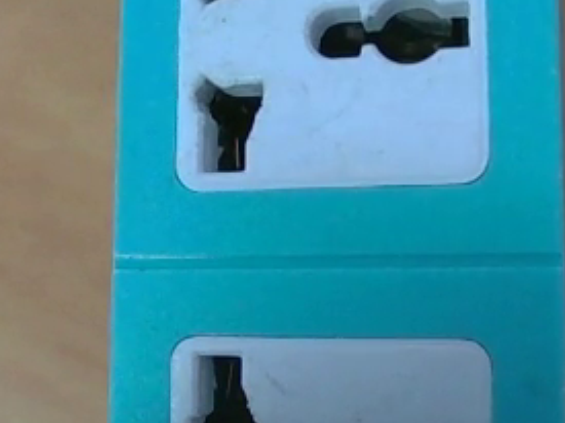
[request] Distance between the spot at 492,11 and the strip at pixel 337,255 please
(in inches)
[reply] 1.2 inches
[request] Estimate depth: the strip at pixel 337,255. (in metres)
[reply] 0.084 metres
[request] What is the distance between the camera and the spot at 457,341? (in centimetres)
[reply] 7.9 centimetres
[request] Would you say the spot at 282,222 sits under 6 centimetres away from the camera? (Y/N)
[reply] N
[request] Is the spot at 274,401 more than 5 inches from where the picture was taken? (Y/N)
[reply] N
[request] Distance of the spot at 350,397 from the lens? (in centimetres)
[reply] 8.1 centimetres
